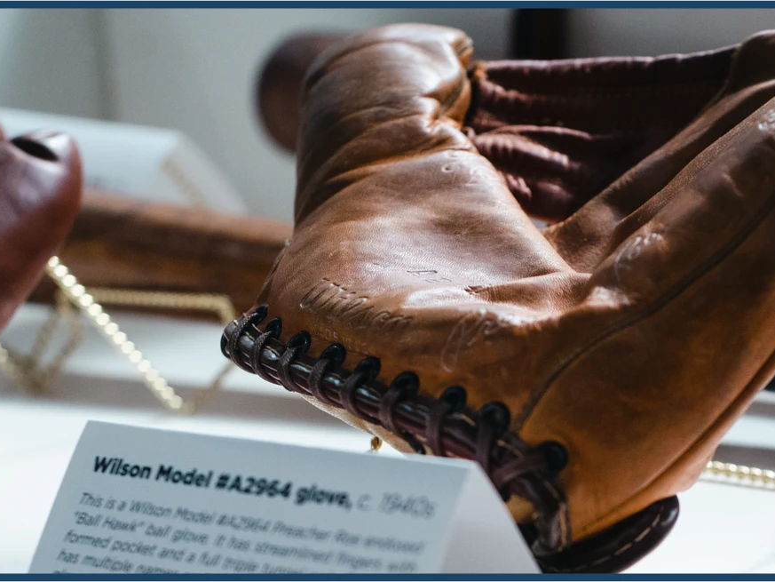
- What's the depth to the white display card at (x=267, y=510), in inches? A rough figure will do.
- 20 inches, roughly.
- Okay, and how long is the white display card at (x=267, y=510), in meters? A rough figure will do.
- 0.15 meters or so.
